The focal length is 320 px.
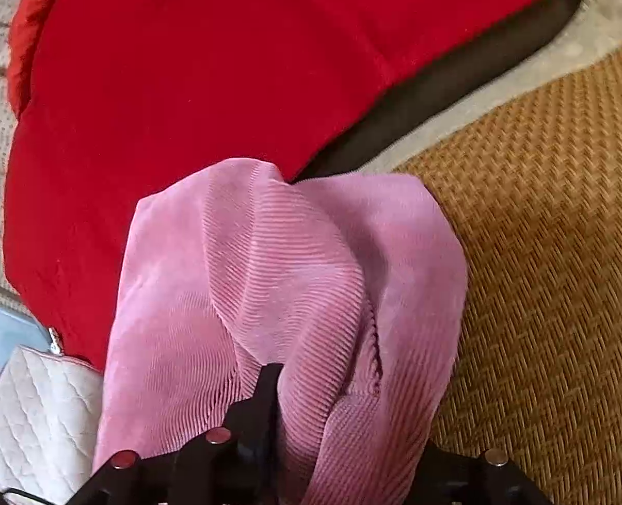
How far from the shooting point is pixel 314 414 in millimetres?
75

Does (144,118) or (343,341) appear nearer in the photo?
(343,341)

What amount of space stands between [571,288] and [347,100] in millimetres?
196

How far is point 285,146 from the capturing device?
0.254 m

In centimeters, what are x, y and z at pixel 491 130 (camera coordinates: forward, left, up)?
(14.4, -9.7, 6.9)

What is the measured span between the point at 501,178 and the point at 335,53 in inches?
6.13

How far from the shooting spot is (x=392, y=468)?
0.193ft

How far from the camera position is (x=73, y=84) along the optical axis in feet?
1.021

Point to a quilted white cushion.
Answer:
(37, 413)

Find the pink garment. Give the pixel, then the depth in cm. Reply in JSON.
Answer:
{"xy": [290, 279], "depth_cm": 10.6}

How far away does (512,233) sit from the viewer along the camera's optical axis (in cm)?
11.0

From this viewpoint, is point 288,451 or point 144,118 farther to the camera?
point 144,118

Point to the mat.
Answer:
[584, 238]

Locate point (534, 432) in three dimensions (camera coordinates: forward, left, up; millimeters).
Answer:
(70, -72, -54)

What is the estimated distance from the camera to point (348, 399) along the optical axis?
75mm

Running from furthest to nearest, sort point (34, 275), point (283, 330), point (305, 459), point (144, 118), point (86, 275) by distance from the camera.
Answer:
point (34, 275), point (86, 275), point (144, 118), point (283, 330), point (305, 459)

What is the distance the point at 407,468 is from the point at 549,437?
5.3cm

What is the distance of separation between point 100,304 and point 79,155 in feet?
0.899

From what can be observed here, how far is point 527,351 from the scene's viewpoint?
0.086 meters

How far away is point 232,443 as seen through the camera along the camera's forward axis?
0.068 m
